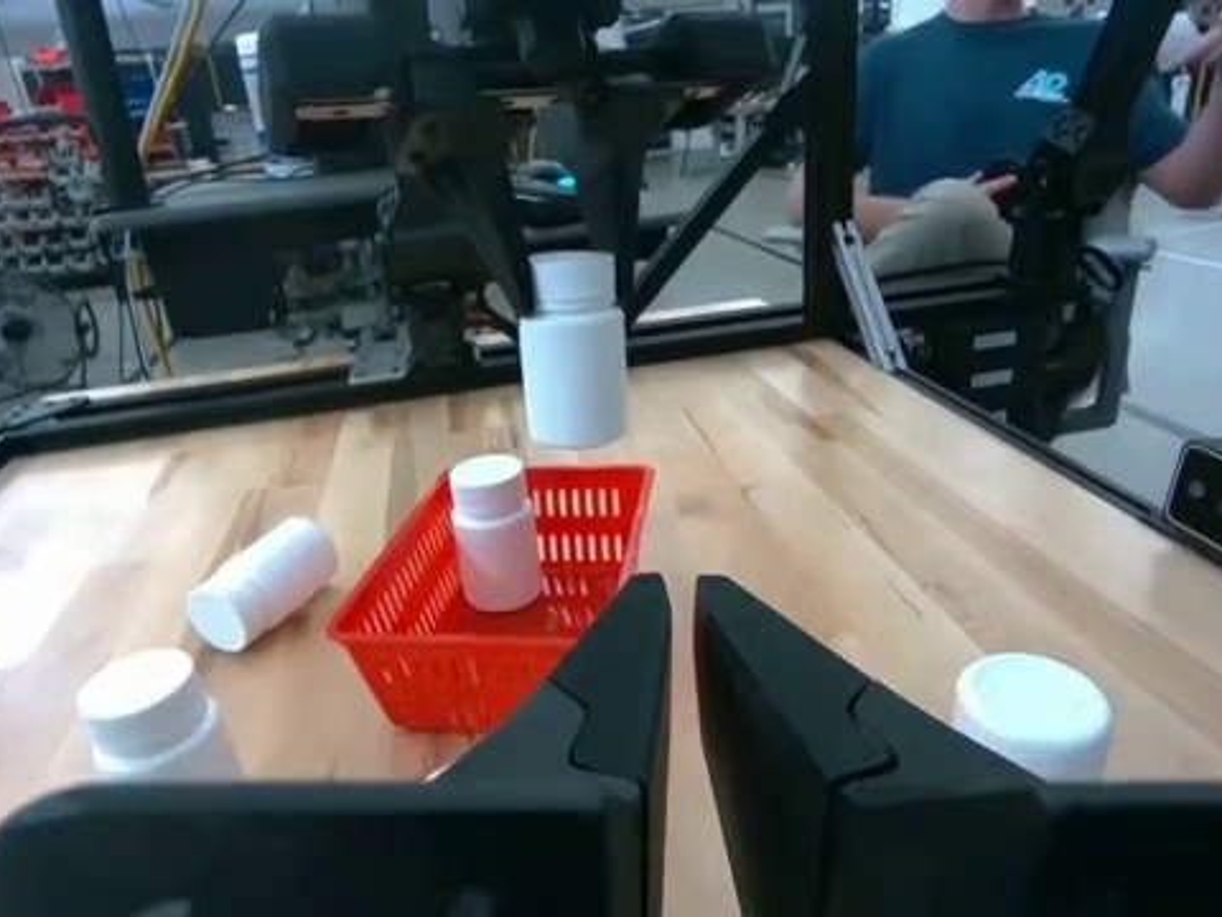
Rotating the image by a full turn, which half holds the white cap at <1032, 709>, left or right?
right
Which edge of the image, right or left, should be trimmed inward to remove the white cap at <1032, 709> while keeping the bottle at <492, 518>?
right
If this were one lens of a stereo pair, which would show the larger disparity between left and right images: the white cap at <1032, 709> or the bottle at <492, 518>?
the white cap
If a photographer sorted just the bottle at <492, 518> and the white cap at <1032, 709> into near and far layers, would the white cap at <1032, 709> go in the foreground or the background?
the foreground
